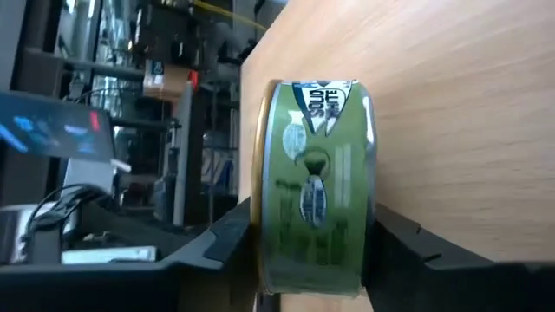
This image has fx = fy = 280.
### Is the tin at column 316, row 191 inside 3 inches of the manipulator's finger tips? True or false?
true

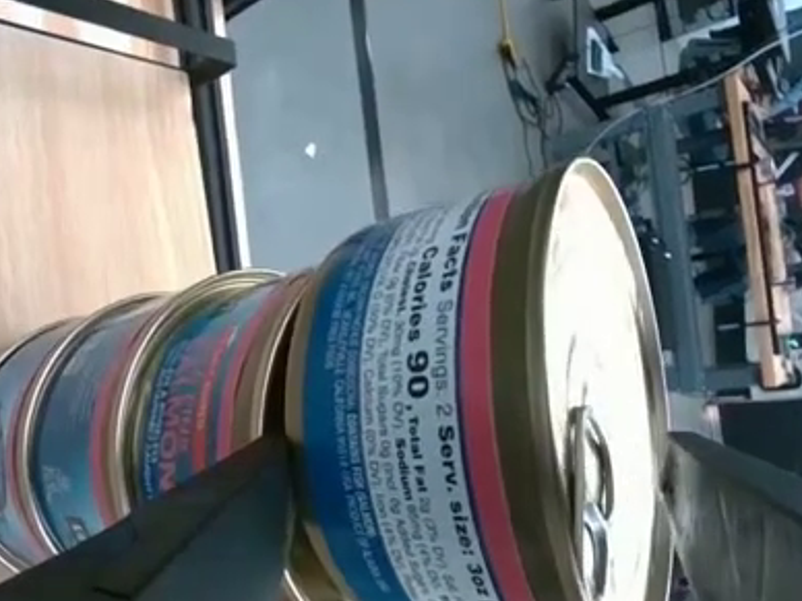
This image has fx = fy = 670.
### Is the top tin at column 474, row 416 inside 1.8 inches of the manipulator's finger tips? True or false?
true

